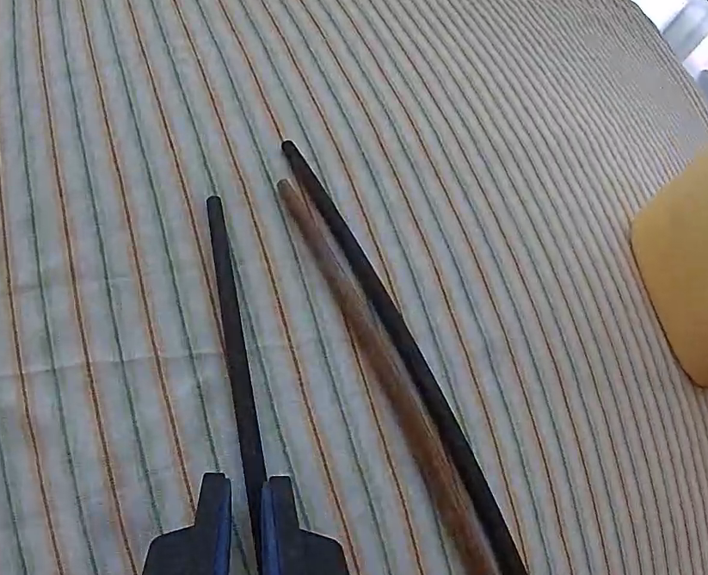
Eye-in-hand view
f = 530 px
Work out how far the black chopstick @ [230, 305] is from the camera's viewpoint.
a. 22.2 centimeters
b. 14.2 centimeters
Answer:
b
How far is the spot at [64, 79] from me, looking through this camera?
a. 15.7 centimeters
b. 4.2 centimeters
c. 30.2 centimeters
d. 8.2 centimeters
Answer:
a
I'd like to know which is nearer the camera: the spot at [72, 309] or the brown chopstick @ [388, 368].
a. the spot at [72, 309]
b. the brown chopstick @ [388, 368]
Answer:
a
how much further back is the spot at [186, 139] compared to the spot at [76, 435]
a. 3.1 centimeters
b. 4.9 centimeters
c. 7.8 centimeters
d. 1.9 centimeters
Answer:
b
Estimate the true distance between the spot at [86, 108] and the black chopstick @ [230, 305].
a. 5.3 centimeters
b. 14.0 centimeters
c. 8.6 centimeters
Answer:
c
How far away from the viewer does the spot at [549, 549] sit?
a. 2.7 centimeters
b. 4.8 centimeters
c. 8.5 centimeters
d. 15.1 centimeters
Answer:
d
What distance is the spot at [320, 222] from the camera at?
a. 128.7 centimeters
b. 16.7 centimeters
c. 65.2 centimeters
d. 33.0 centimeters
Answer:
b
Give the 3D distance separating the spot at [76, 435] and the brown chopstick @ [388, 368].
a. 8.9 centimeters
b. 4.4 centimeters
c. 1.1 centimeters
d. 2.1 centimeters
Answer:
a
